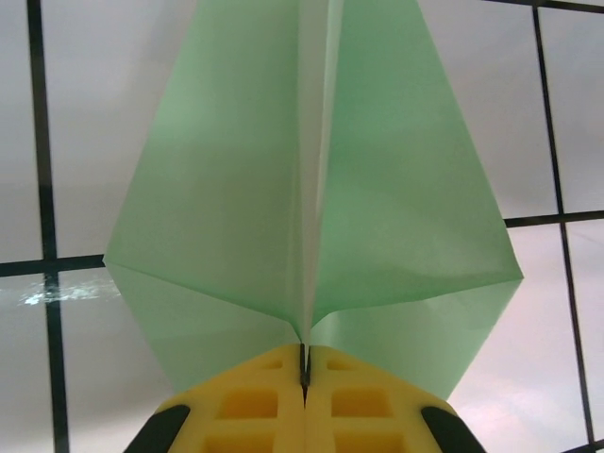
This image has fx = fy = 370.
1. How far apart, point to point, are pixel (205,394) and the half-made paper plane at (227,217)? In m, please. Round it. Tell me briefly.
Estimated: 0.06 m.
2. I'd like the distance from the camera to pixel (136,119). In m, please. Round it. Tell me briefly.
Roughly 0.12 m from the viewpoint.
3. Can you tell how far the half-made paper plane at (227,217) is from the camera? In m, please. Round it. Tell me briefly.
0.12 m.
